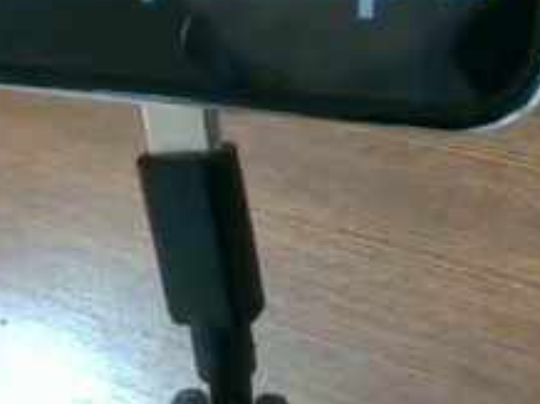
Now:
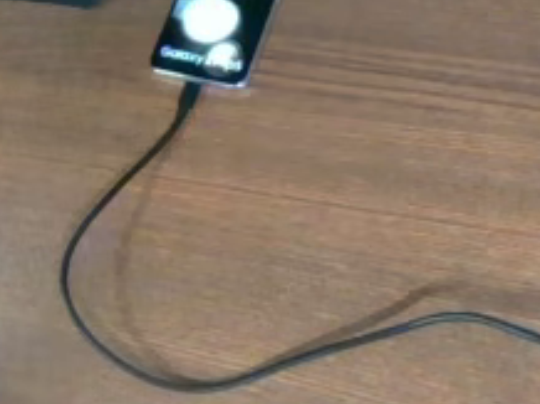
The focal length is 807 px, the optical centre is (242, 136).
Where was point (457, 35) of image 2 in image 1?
out of view
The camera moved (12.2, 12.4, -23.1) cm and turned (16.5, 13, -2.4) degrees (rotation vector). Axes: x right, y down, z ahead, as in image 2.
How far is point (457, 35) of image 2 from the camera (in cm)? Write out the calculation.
In image 1: out of view, so can't triangulate
Depth: about 49.4 cm
